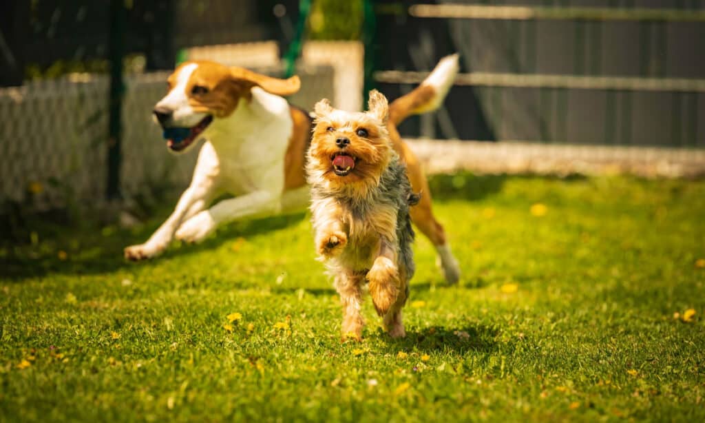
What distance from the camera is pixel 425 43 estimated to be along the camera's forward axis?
11812 mm

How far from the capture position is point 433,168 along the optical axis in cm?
1189

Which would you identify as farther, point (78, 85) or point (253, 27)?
point (253, 27)

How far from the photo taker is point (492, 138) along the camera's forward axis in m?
12.0

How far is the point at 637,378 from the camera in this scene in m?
4.66

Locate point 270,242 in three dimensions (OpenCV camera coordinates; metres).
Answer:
(-0.70, 0.27, 8.36)

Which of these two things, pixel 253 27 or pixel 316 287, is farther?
pixel 253 27

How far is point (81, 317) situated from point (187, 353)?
107cm

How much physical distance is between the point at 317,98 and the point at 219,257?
421 cm

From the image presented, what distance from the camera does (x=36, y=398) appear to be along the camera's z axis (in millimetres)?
3896

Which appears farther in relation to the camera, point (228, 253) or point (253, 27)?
point (253, 27)

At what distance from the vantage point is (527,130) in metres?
11.9

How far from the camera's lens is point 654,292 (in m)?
7.04

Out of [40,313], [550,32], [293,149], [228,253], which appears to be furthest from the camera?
[550,32]

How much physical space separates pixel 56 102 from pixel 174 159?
1.55 meters

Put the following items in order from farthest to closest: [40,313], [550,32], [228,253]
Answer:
[550,32] → [228,253] → [40,313]

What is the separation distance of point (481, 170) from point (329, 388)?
26.4 feet

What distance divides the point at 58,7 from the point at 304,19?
3.20 meters

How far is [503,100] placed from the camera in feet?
39.0

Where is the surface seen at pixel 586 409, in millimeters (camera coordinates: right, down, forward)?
(984, 834, 4117)

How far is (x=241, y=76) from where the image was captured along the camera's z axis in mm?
6363

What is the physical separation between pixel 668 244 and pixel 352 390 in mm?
5540

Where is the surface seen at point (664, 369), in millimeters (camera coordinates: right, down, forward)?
(1551, 787, 4867)
